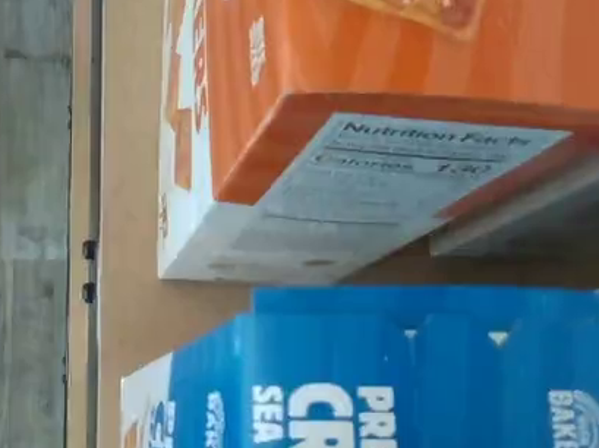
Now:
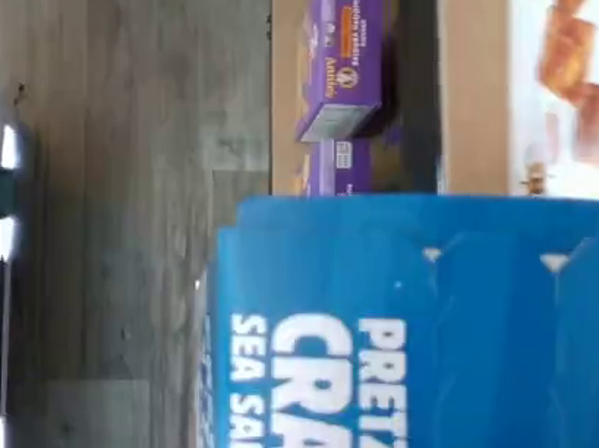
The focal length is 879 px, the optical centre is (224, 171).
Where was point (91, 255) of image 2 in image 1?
out of view
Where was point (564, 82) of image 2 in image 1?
[173, 113]
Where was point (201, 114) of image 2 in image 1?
[1, 203]
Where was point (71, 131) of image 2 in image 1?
out of view
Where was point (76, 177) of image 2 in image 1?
out of view
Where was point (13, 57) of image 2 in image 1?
out of view
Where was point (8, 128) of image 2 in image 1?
out of view
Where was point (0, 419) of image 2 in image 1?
out of view
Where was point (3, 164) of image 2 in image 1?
out of view
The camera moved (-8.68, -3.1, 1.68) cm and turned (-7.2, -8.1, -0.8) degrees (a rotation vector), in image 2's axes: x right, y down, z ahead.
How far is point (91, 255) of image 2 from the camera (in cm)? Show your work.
Same point in image 1: out of view, so can't triangulate
Estimated depth: about 102.5 cm
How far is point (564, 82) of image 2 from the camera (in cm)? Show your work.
Same point in image 1: (173, 113)
Lens distortion: small
With the camera's turn undone = (173, 113) rotated by (7.2, 8.1, 0.8) degrees = (299, 0)
Parallax in x = 299 - 564 = -265 px
Pixels from centre = 299 - 224 = 75 px
Depth = (focal length * move right - pixels from centre * move ahead) / parallax = (879 * (-8.68) - 75 * 1.68) / (-265) = (-7629.72 - 126) / (-265) = -7755.72 / (-265) = 29.3 cm
